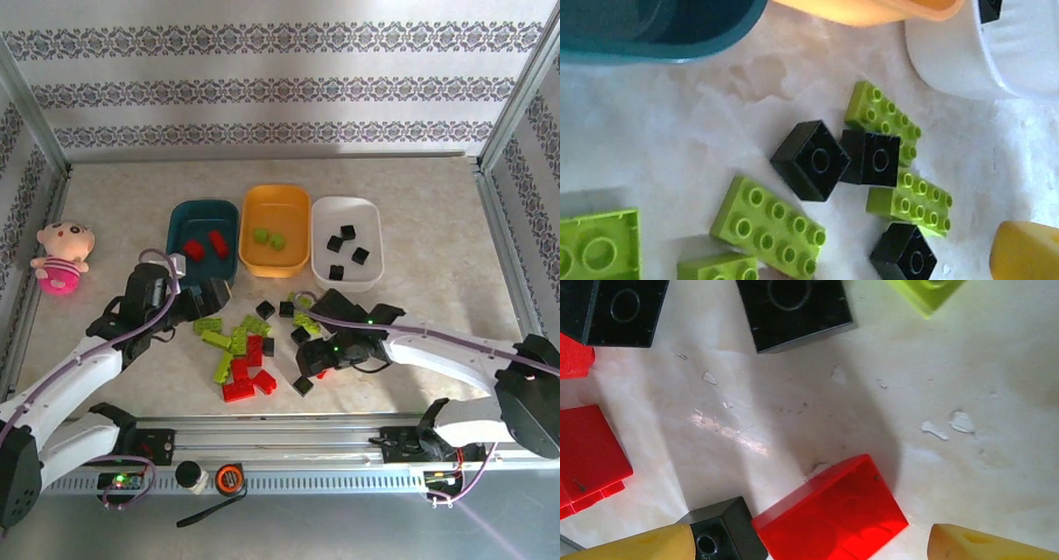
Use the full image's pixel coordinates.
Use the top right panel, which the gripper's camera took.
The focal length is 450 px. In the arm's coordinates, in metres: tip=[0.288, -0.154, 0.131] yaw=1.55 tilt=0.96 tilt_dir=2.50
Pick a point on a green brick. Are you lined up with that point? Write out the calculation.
Green brick: pixel (769, 226)
Where the gripper would land if it went straight down: (594, 223)
Offset right in the image ≈ 0.087 m
Offset up in the image ≈ -0.002 m
Image right, in the arm's axes = (cos(yaw), sin(yaw)) = (cos(1.55), sin(1.55)) = (0.021, 1.000)
Image up, in the arm's axes = (-sin(yaw), cos(yaw)) = (-1.000, 0.021)
Move = offset right · image right + offset up · image up = 0.087 · (0.021, 1.000) + (-0.002) · (-1.000, 0.021) = (0.004, 0.087) m
Target = tip + move = (0.288, -0.154) + (0.004, 0.087) = (0.292, -0.067) m
Distance to move = √(0.004² + 0.087²) = 0.087 m
Lined up (within 0.02 m)? 0.087 ≥ 0.02, so no
